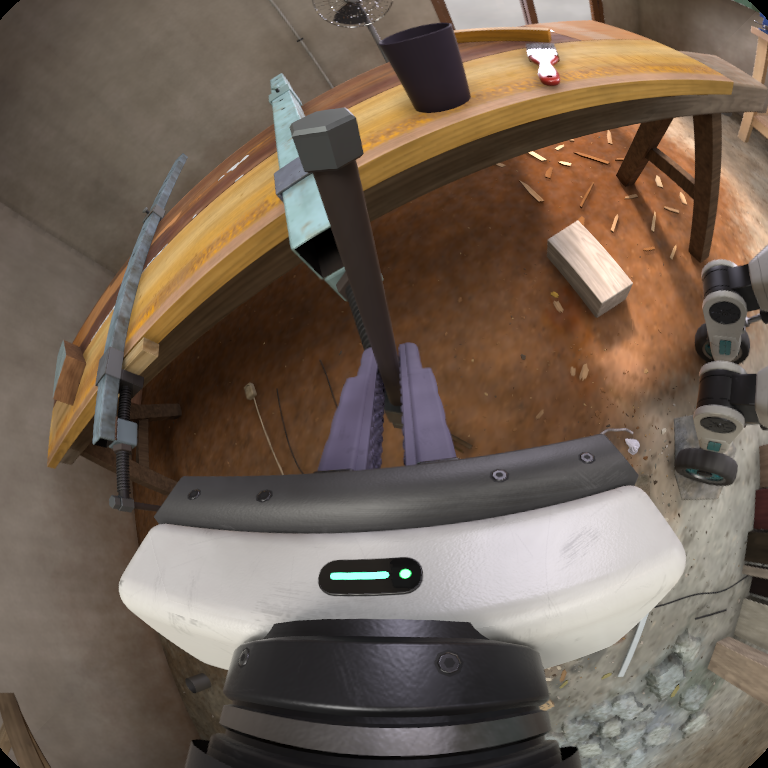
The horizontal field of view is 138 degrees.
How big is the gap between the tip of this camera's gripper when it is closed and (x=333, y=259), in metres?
0.122

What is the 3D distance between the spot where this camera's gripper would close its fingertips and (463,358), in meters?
0.874

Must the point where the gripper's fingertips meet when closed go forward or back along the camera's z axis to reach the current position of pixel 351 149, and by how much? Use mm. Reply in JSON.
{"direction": "back", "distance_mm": 149}

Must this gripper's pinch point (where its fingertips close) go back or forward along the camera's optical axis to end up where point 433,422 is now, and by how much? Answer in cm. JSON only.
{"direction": "back", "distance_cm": 9.3}

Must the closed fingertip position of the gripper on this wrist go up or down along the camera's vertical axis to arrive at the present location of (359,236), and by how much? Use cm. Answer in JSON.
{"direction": "up", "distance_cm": 2.8}

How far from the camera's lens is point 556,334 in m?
0.934

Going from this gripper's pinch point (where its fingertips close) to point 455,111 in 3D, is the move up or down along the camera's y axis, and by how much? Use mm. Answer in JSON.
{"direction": "up", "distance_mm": 322}

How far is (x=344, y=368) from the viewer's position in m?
1.213

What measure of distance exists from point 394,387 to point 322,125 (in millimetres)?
145

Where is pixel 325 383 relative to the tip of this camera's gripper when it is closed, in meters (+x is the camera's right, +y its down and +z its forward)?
(-0.233, 0.012, 1.020)

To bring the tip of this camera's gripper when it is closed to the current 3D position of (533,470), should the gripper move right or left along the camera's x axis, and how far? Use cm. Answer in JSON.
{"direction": "right", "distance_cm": 3.0}

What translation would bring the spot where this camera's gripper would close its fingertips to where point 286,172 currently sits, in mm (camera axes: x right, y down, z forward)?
(-106, -205, 62)

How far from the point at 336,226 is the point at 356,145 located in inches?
0.99

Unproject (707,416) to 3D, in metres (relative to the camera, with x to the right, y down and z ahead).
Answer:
(0.598, 0.060, 0.370)

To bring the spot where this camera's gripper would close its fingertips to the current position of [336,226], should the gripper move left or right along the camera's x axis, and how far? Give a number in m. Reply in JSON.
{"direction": "left", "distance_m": 0.018}

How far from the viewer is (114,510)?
144.2 cm

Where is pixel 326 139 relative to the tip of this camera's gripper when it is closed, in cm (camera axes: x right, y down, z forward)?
(-1.8, -3.8, -15.4)

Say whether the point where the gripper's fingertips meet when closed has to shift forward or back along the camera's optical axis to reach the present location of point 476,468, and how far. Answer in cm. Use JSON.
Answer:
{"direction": "back", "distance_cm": 13.4}

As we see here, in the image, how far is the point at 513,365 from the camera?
96.4 cm
